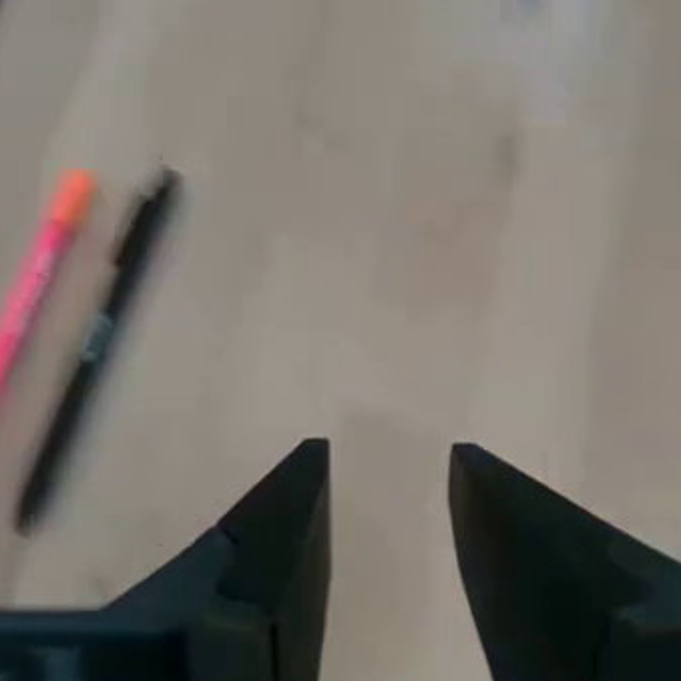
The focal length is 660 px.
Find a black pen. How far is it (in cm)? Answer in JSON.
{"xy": [143, 232], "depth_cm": 25.5}
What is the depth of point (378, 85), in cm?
28.4
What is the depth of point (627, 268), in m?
0.270
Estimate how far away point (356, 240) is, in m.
0.265
